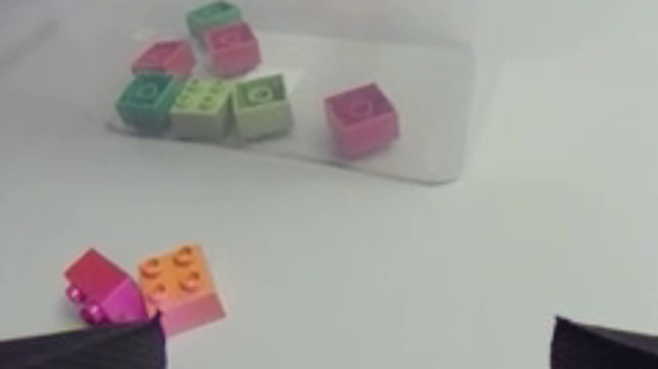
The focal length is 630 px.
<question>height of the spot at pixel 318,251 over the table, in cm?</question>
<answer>0.0cm.</answer>
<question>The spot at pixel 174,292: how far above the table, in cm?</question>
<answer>2.0cm.</answer>
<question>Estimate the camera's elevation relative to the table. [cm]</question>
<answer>22.2cm.</answer>
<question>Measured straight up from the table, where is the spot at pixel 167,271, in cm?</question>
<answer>2.0cm.</answer>
